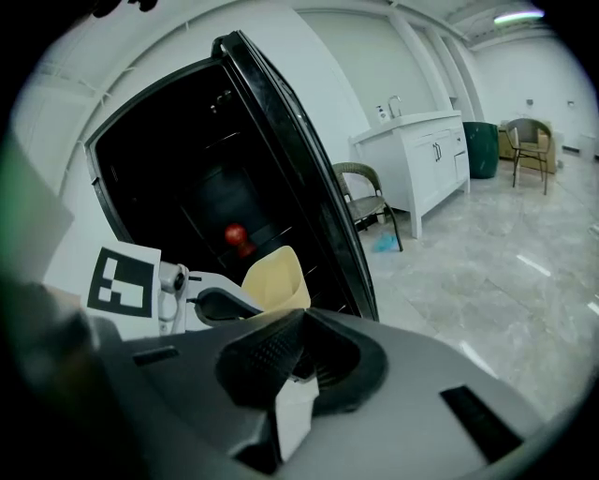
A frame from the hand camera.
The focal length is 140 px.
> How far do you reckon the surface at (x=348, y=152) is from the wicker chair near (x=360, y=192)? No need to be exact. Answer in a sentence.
The surface at (x=348, y=152) and the wicker chair near (x=360, y=192) are 34 cm apart.
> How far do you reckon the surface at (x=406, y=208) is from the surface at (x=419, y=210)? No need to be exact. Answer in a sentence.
The surface at (x=406, y=208) and the surface at (x=419, y=210) are 9 cm apart.
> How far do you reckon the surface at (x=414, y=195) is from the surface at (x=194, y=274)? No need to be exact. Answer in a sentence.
The surface at (x=414, y=195) and the surface at (x=194, y=274) are 105 cm apart.
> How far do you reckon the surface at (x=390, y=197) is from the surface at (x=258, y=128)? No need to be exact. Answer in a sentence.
The surface at (x=390, y=197) and the surface at (x=258, y=128) are 105 cm apart.
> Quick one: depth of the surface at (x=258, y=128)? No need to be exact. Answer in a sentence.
The image puts the surface at (x=258, y=128) at a depth of 22 cm.
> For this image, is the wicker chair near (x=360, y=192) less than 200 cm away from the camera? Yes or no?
yes
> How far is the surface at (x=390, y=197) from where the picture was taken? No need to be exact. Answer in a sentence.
From the lens, the surface at (x=390, y=197) is about 95 cm away.
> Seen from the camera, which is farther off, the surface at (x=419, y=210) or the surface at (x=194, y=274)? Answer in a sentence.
As for the surface at (x=419, y=210) and the surface at (x=194, y=274), the farther away is the surface at (x=419, y=210).
